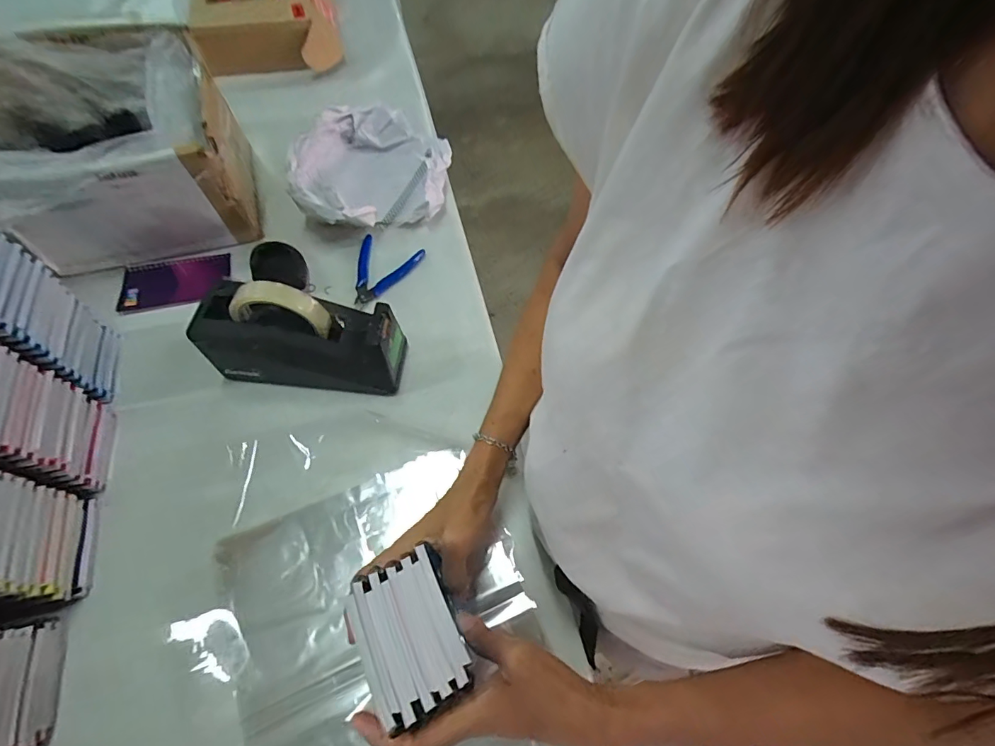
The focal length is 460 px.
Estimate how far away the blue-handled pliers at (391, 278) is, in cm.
63.5
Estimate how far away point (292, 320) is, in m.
0.463
